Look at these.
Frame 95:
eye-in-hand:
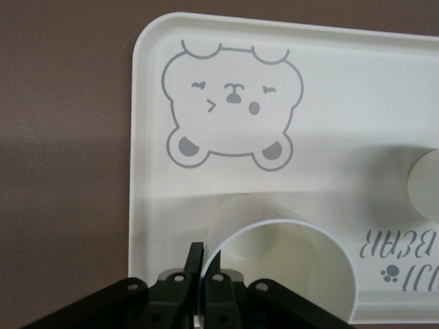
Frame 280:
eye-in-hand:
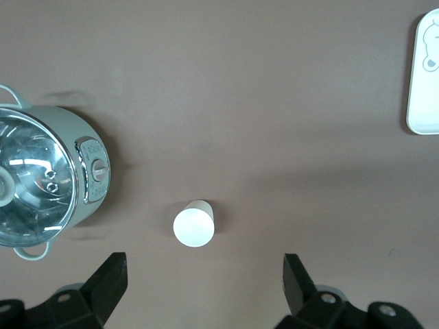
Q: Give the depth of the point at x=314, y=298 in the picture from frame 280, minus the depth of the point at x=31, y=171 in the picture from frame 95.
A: -81 millimetres
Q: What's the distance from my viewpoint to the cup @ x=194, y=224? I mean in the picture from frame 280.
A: 491 millimetres
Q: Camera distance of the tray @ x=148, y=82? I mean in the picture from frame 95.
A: 186 millimetres
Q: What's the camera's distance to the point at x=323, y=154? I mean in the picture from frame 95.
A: 204 millimetres
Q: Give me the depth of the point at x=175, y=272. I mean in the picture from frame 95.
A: 124 millimetres
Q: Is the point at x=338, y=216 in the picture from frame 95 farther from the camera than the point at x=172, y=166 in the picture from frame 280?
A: no
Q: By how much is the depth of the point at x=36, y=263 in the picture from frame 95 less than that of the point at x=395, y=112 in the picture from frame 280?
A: 320 millimetres
